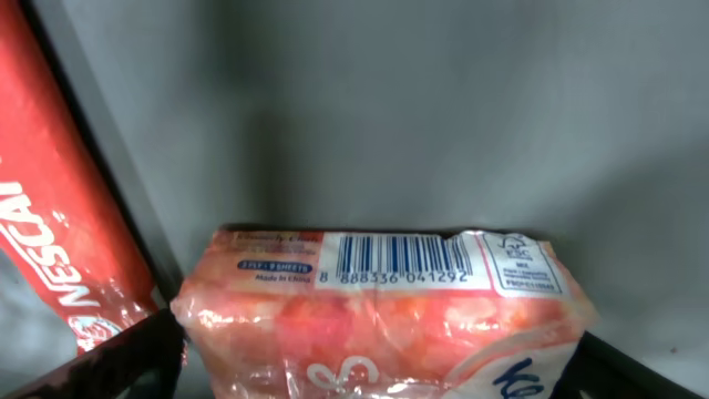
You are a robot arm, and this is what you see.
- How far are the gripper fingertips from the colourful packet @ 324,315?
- Distance is 37 mm.
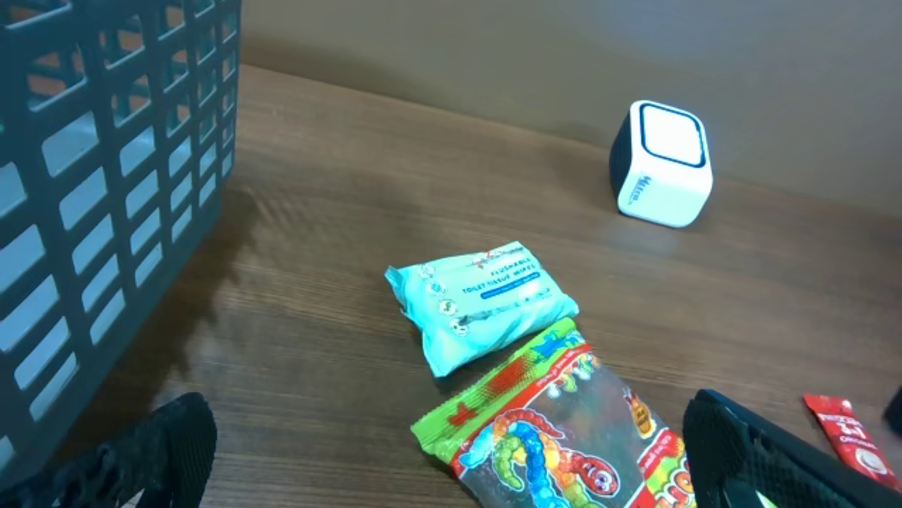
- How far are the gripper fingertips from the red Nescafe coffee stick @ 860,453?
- Distance is 355 mm.
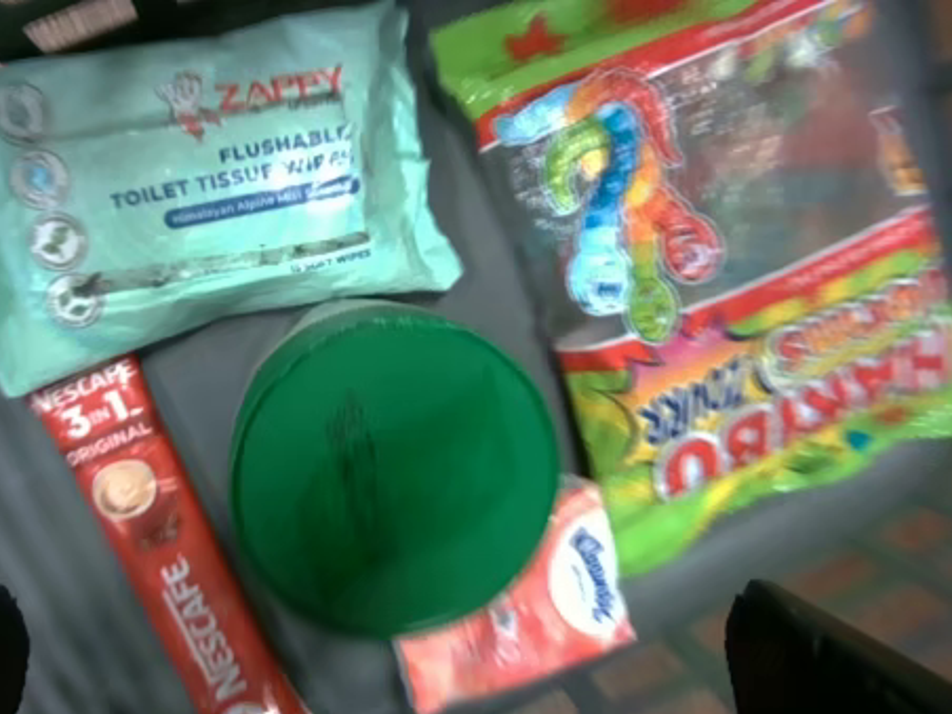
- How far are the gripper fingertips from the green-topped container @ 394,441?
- Distance is 40 mm.
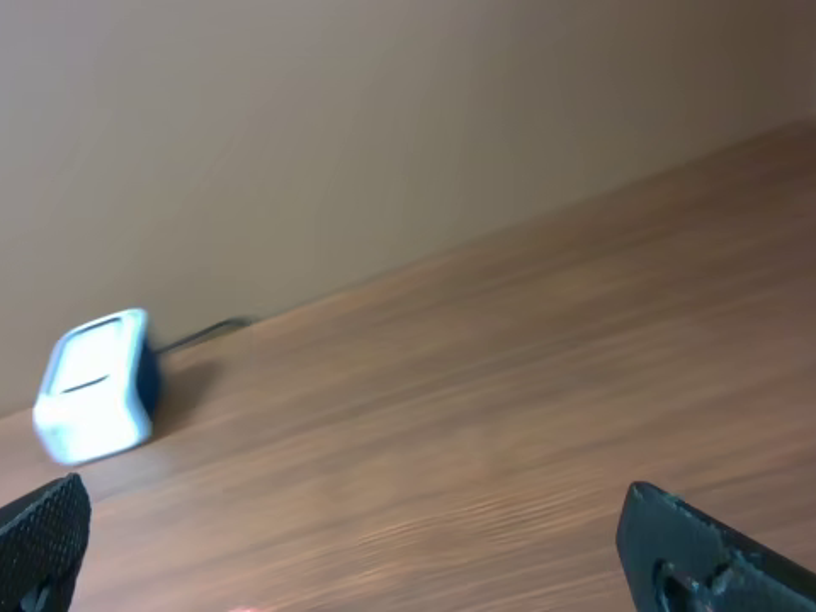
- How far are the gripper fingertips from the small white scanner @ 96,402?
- Distance is 443 mm.
